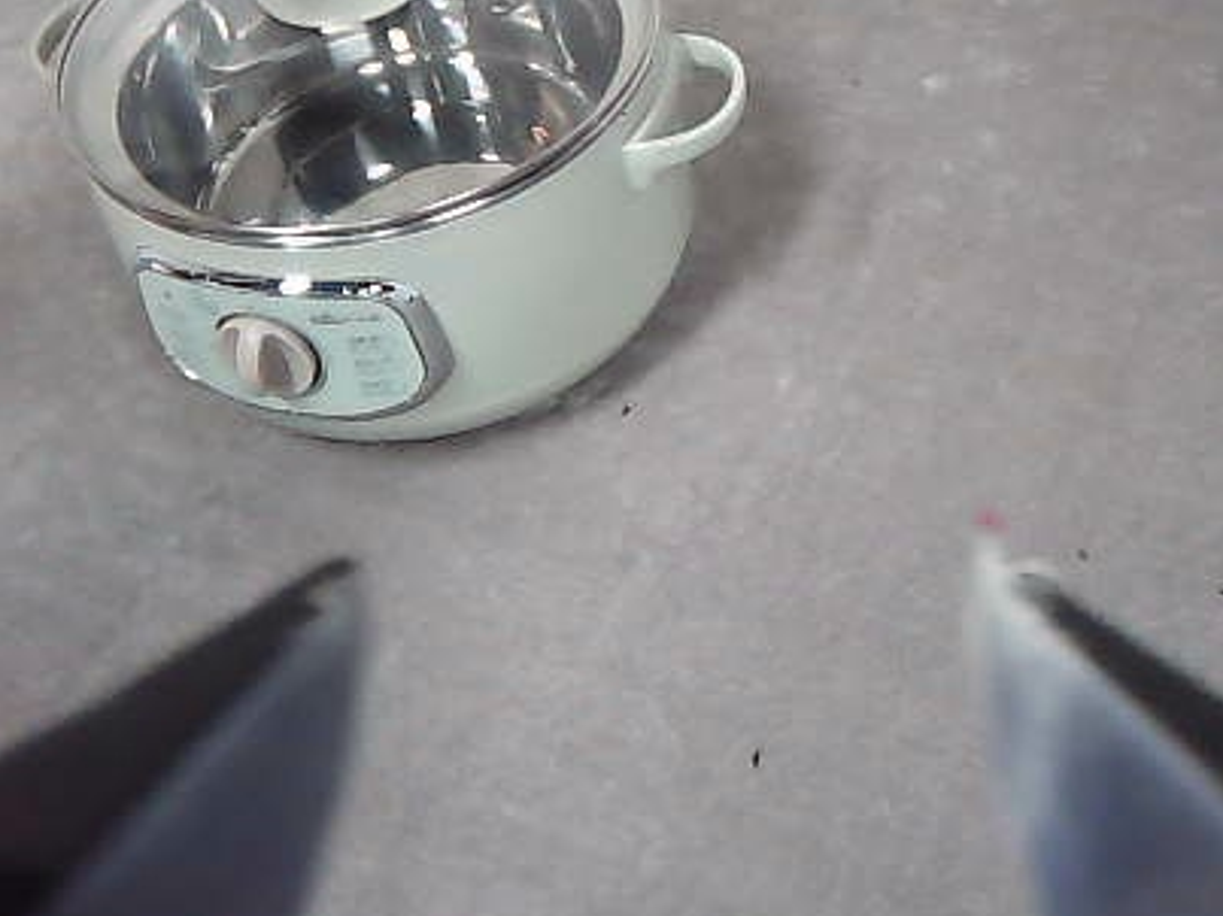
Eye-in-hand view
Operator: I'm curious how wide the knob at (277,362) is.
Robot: about 3.3 cm
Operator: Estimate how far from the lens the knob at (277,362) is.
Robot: about 50.0 cm
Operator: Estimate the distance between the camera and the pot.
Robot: about 62.9 cm
